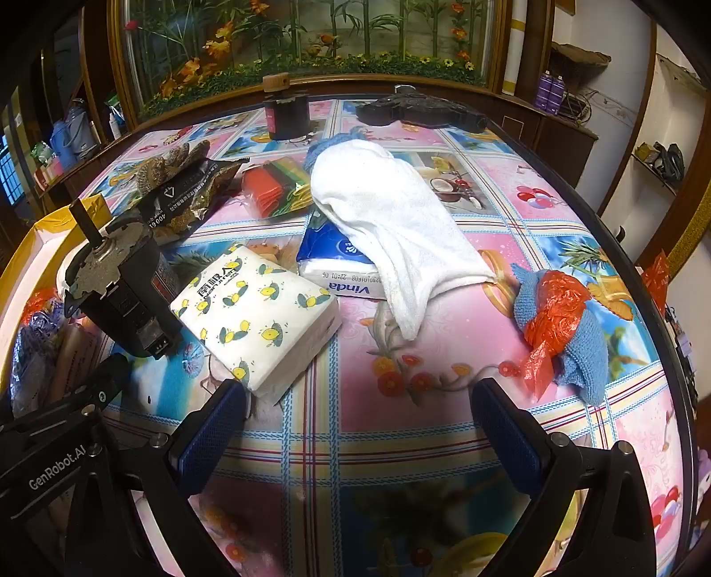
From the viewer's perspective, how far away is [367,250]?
12.9cm

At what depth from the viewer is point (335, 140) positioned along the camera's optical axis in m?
0.191

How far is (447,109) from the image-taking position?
31.4cm

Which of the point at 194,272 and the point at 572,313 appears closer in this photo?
the point at 572,313

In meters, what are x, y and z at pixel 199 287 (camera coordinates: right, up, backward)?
(-0.081, 0.009, -0.121)

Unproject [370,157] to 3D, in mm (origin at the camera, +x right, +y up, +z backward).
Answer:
(6, 82, -138)

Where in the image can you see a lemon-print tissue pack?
(258,315)

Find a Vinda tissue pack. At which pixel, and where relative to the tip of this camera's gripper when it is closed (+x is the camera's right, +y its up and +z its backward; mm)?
(329, 266), offset (-16, 55, -3)

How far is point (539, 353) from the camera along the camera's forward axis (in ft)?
0.344

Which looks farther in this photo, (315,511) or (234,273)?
(234,273)

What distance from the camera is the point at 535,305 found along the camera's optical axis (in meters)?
0.116

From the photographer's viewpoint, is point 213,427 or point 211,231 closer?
point 213,427

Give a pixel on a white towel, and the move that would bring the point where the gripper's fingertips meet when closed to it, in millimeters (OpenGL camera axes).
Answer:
(391,222), offset (15, 78, -3)

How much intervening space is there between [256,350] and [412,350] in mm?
71

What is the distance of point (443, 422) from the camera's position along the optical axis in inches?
4.22

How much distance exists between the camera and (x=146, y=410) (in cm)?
10.4

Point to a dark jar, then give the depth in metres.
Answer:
(287, 116), 0.271 metres

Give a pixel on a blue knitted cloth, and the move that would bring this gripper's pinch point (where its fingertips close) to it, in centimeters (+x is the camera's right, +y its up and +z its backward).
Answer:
(582, 364), offset (9.9, 1.0, 3.8)

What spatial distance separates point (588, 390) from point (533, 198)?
0.199 m

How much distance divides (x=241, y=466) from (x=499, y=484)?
11.0 centimetres

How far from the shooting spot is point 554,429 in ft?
0.323

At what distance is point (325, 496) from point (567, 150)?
1.566 m
